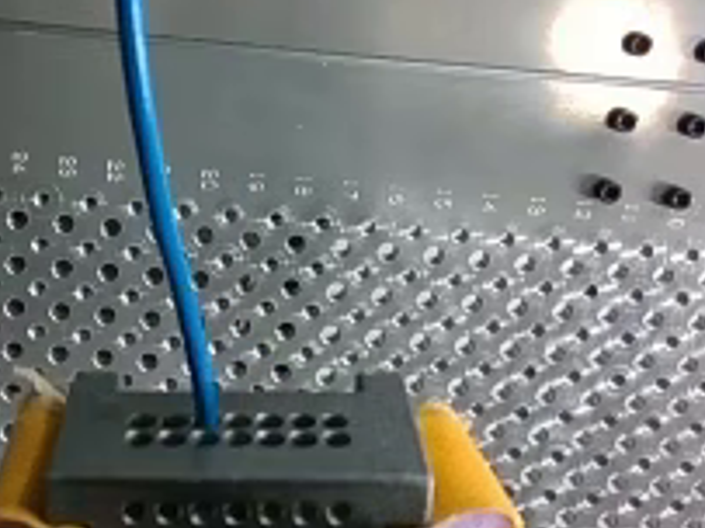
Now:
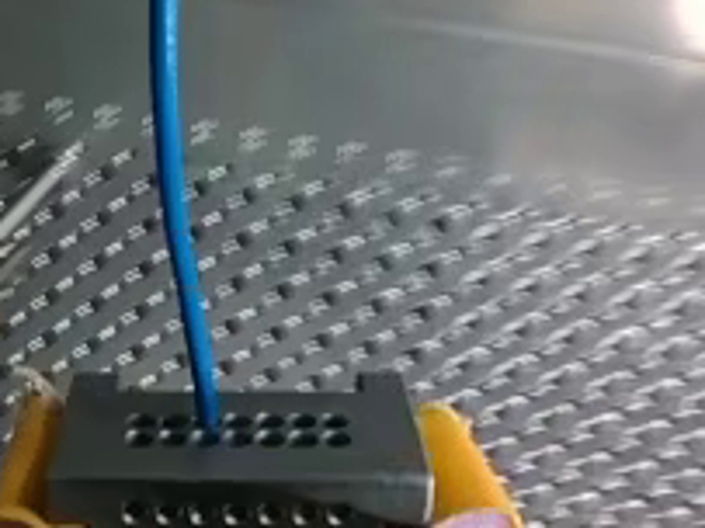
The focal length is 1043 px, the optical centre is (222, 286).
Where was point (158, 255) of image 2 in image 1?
out of view
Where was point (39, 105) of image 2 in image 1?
out of view
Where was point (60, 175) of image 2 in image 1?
out of view
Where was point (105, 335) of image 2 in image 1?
out of view
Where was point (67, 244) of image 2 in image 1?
out of view
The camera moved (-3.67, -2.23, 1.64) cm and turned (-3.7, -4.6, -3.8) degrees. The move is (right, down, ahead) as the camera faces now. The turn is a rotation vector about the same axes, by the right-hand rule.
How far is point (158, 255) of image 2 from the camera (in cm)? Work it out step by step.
In image 1: out of view, so can't triangulate
Estimated depth ≈ 44.4 cm
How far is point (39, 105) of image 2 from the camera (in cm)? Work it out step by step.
In image 1: out of view, so can't triangulate
Estimated depth ≈ 42.5 cm
